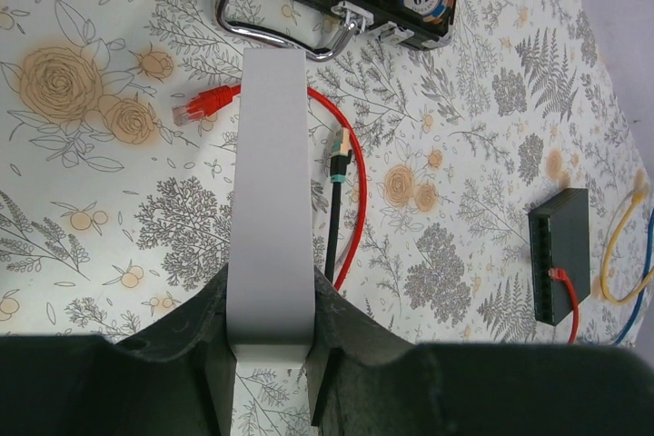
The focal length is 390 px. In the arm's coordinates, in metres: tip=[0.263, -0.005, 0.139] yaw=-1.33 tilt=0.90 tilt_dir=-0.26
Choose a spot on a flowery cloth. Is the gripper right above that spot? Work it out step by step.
Flowery cloth: at (61, 194)
Where the gripper would land: (171, 231)
Gap right in the picture: about -0.065 m
Gap up in the picture: about 0.025 m
Picture right, in the arm's axes = (cos(yaw), sin(yaw)) = (cos(-1.33), sin(-1.33)) = (0.238, -0.971)
Picture up, in the arm's axes = (-sin(yaw), cos(yaw)) = (0.971, 0.238)
Move = gap right * picture right + gap up * picture up = -0.065 * (0.238, -0.971) + 0.025 * (0.971, 0.238) = (0.009, 0.069) m
New position = tip + move = (0.263, -0.005) + (0.009, 0.069) = (0.272, 0.064) m
Distance to move = sqrt(0.009^2 + 0.069^2) = 0.070 m
Lined up (within 0.02 m)? 0.070 >= 0.02, so no
